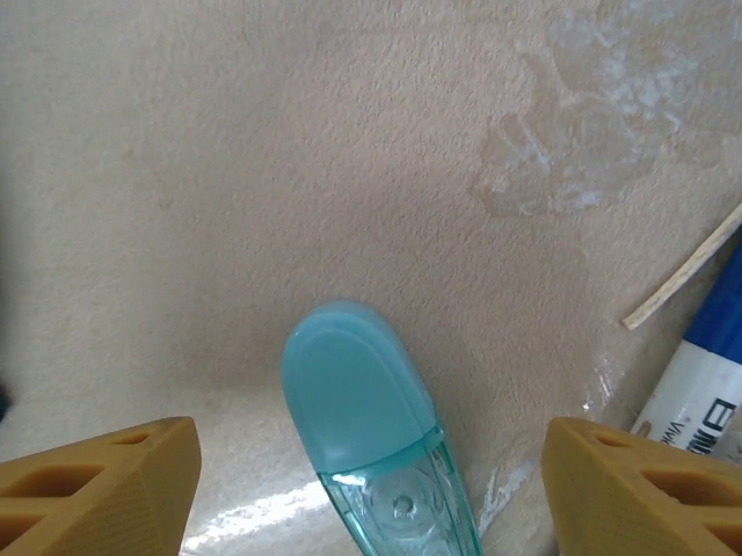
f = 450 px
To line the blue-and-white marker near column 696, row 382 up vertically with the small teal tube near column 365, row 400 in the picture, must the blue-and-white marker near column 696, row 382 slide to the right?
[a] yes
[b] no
b
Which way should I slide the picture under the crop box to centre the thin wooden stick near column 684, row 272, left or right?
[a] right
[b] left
b
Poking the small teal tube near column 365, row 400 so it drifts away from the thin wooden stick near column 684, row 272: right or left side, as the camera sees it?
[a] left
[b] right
b
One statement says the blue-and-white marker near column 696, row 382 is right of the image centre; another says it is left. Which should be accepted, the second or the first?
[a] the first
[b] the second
a
